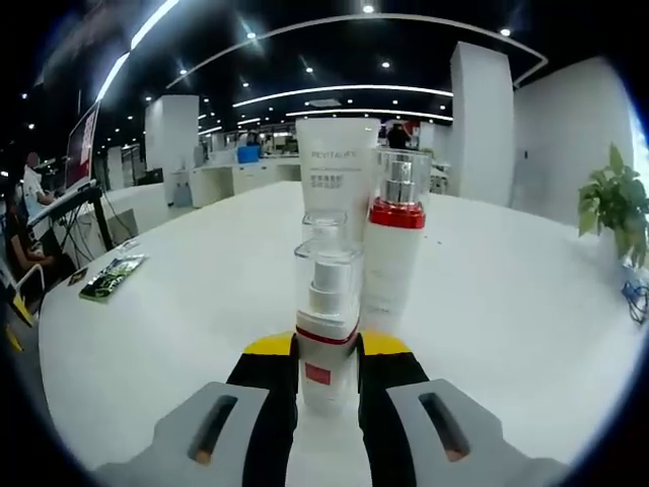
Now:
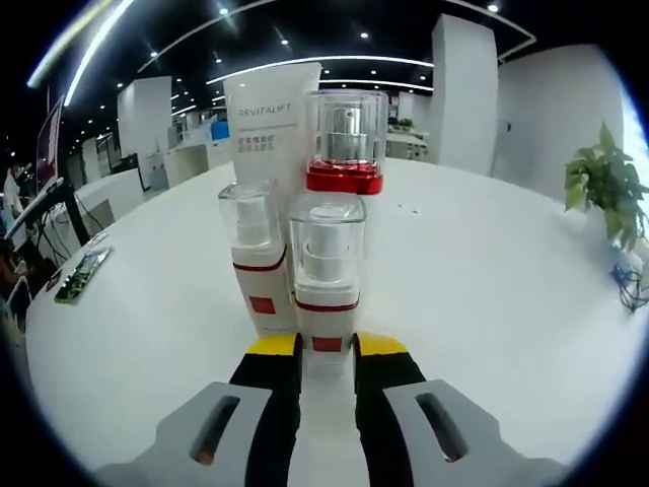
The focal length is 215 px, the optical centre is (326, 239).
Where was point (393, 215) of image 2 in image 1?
[420, 246]
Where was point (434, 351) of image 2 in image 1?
[456, 360]
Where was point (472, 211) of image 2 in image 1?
[490, 241]
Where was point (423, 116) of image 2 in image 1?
[443, 146]
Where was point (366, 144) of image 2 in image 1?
[414, 190]
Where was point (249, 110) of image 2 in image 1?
[321, 153]
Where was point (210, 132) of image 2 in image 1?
[236, 155]
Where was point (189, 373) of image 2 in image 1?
hidden
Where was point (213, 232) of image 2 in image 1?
[253, 253]
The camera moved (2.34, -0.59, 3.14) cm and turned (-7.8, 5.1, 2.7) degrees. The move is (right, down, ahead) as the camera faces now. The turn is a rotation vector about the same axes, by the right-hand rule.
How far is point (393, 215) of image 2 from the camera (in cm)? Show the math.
Same point in image 1: (420, 246)
Lens distortion: too large to triangulate
Depth by eye ≈ 34.4 cm
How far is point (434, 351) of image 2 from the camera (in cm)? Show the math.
Same point in image 1: (456, 360)
Lens distortion: too large to triangulate
Depth by eye ≈ 13.8 cm
